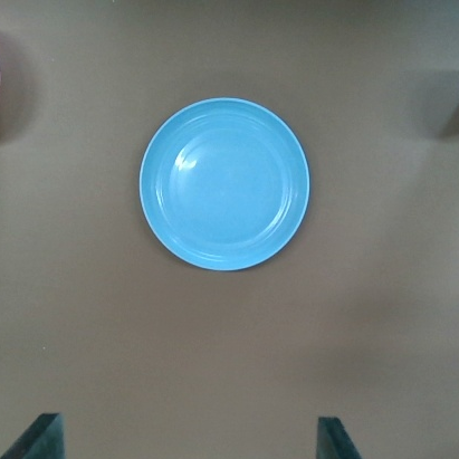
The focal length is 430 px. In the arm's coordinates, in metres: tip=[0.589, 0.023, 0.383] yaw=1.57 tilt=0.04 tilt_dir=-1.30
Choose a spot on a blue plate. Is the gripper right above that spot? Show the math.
Blue plate: pixel (223, 170)
Spot straight below the gripper: (222, 278)
Offset right in the image ≈ 0.003 m
Offset up in the image ≈ 0.133 m
Image right, in the arm's axes = (cos(yaw), sin(yaw)) = (cos(1.57), sin(1.57)) = (0.001, 1.000)
Image up, in the arm's axes = (-sin(yaw), cos(yaw)) = (-1.000, 0.001)
Move = offset right × image right + offset up × image up = 0.003 × (0.001, 1.000) + 0.133 × (-1.000, 0.001) = (-0.133, 0.003) m
Goal = tip + move = (0.589, 0.023) + (-0.133, 0.003) = (0.456, 0.026) m
Distance to move = √((-0.133)² + 0.003²) = 0.133 m
Lined up (within 0.02 m)? 0.133 ≥ 0.02, so no
